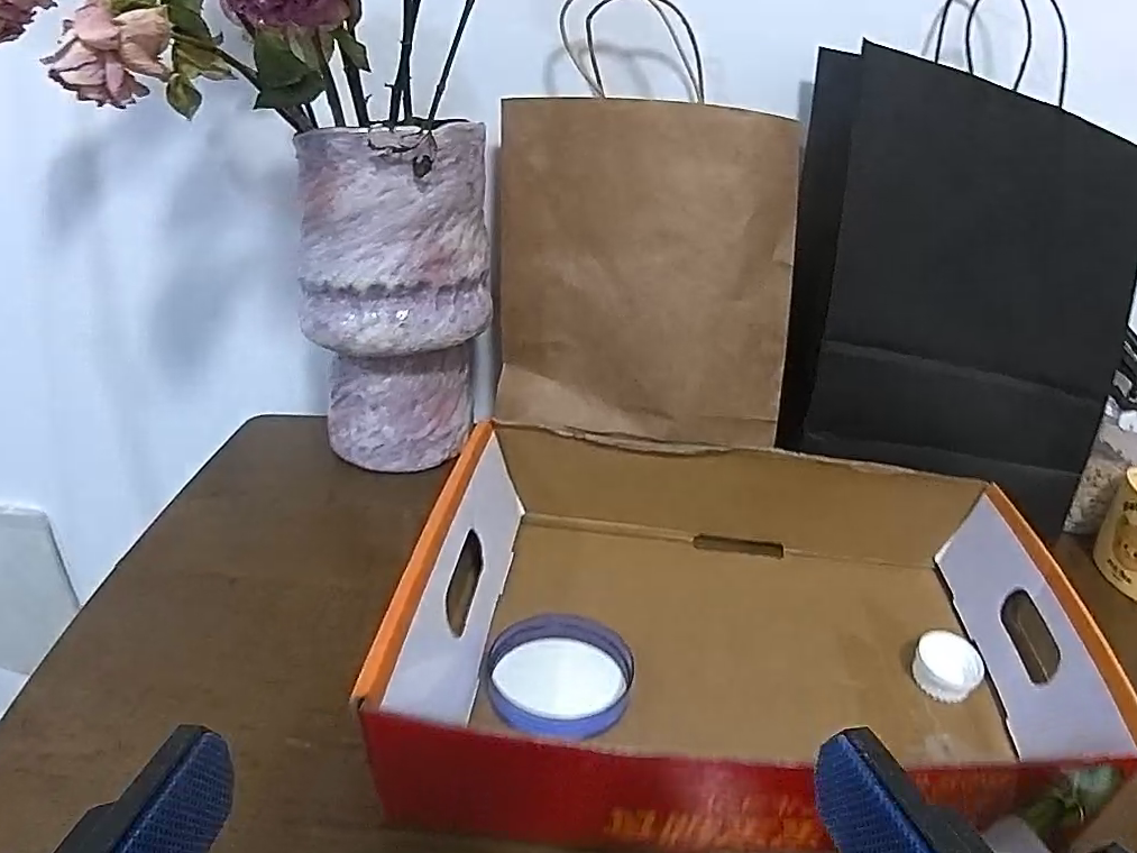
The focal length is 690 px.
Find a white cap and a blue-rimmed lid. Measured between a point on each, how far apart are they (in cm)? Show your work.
White cap: at (947, 669), depth ≈ 30.3 cm
Blue-rimmed lid: at (555, 675), depth ≈ 31.5 cm
Gap across the image ≈ 20.4 cm
Depth gap = 31.5 - 30.3 = 1.2 cm
Total distance = sqrt(gap across the image^2 + depth gap^2) = sqrt(20.4^2 + 1.2^2) = 20.4 cm
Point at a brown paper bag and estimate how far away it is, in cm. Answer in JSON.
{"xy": [641, 218], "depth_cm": 41.4}
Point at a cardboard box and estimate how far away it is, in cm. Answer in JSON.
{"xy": [772, 588], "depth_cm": 38.4}
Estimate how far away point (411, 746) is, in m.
0.220
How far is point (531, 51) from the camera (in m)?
0.406
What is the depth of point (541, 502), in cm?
42.1
